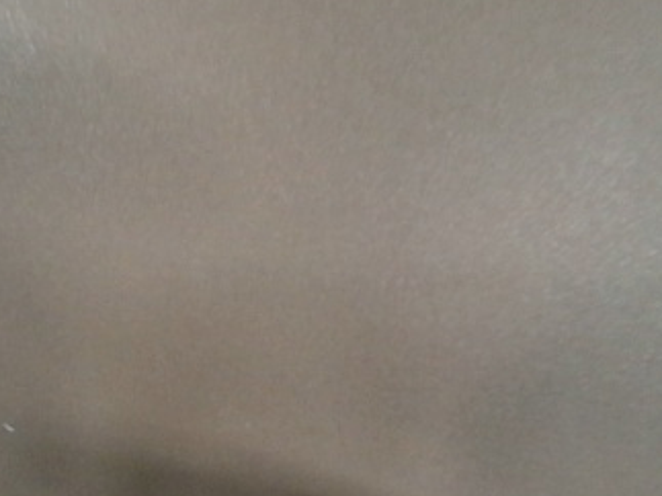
(1) How far into the scene is the spot at x=48, y=183, counting from the camera in centimeters?
Solution: 15.3 cm
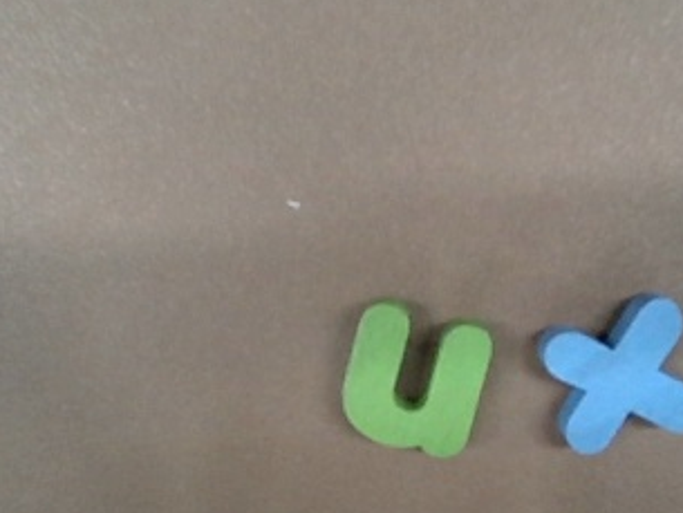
(2) How far into the scene is the spot at x=86, y=370, counting from the camera in centimeters?
Solution: 16.0 cm
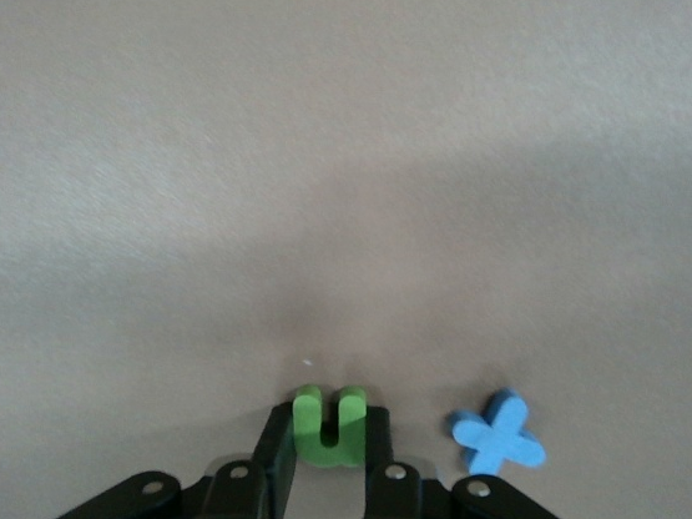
(3) How far into the scene is the spot at x=668, y=406, counting from the camera in centimeters?
Solution: 14.9 cm
